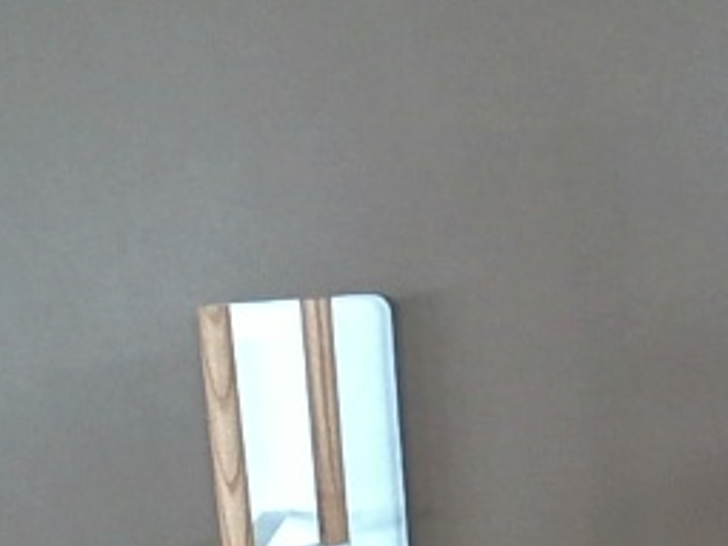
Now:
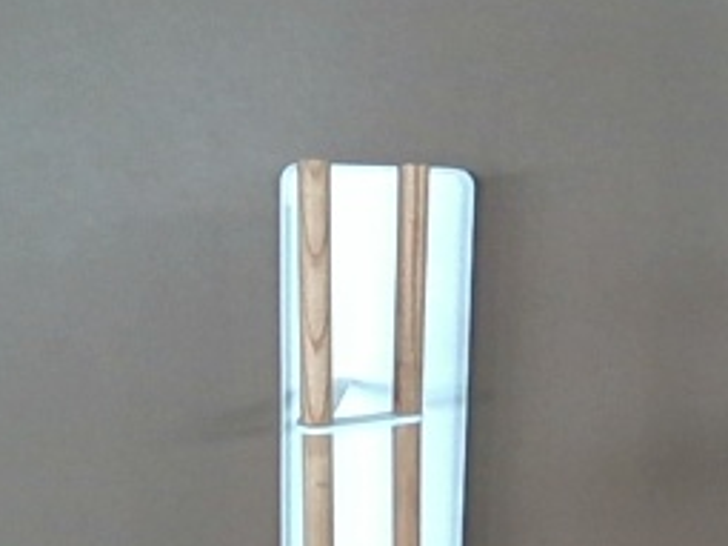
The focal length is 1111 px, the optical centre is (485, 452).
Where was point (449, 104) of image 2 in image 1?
[358, 232]
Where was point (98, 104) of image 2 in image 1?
[16, 266]
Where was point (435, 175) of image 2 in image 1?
[341, 305]
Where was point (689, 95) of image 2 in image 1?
[592, 200]
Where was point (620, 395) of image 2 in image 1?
[559, 500]
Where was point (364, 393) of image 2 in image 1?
[299, 523]
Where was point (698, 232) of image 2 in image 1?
[617, 332]
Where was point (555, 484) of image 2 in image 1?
out of view
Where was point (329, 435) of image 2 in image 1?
out of view
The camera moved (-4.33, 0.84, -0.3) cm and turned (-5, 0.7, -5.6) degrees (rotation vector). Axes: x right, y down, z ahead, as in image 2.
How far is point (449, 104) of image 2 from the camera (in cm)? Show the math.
Match in image 1: (358, 232)
Lens distortion: small
Corrected for the turn = (358, 232) rotated by (5, -0.7, 5.6) degrees = (369, 117)
Shift in x = 369 - 449 = -80 px
Pixels from centre = 369 - 485 = -116 px
Depth = (focal length · move right - pixels from centre · move ahead) / shift = (1111 · (-4.33) - (-116) · (-0.3)) / (-80) = (-4810.63 - 34.8) / (-80) = -4845.43 / (-80) = 60.6 cm
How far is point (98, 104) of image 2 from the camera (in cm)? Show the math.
Match in image 1: (16, 266)
Lens distortion: small
Corrected for the turn = (16, 266) rotated by (5, -0.7, 5.6) degrees = (16, 116)
Shift in x = 16 - 98 = -82 px
Pixels from centre = 16 - 485 = -469 px
Depth = (focal length · move right - pixels from centre · move ahead) / shift = (1111 · (-4.33) - (-469) · (-0.3)) / (-82) = (-4810.63 - 140.7) / (-82) = -4951.33 / (-82) = 60.4 cm
